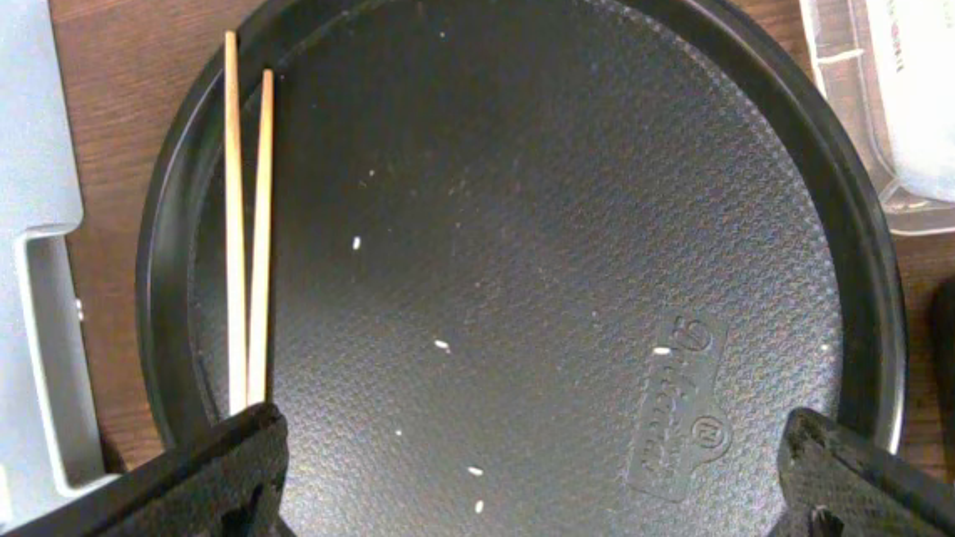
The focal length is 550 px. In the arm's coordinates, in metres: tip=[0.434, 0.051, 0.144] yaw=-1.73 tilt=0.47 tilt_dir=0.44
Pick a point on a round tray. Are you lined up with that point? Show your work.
Round tray: at (586, 280)
Spot straight below the gripper: (626, 301)
Error right in the picture ≈ -0.018 m
Error up in the picture ≈ 0.008 m
Picture right, in the arm's axes = (cos(yaw), sin(yaw)) = (cos(-1.73), sin(-1.73)) = (-0.159, -0.987)
Picture up, in the arm's axes = (-sin(yaw), cos(yaw)) = (0.987, -0.159)
Move = error right * picture right + error up * picture up = -0.018 * (-0.159, -0.987) + 0.008 * (0.987, -0.159) = (0.011, 0.016) m
Target = tip + move = (0.434, 0.051) + (0.011, 0.016) = (0.445, 0.067) m
Distance to move = sqrt(0.011^2 + 0.016^2) = 0.019 m
Lined up (within 0.02 m)? 0.019 < 0.02, so yes
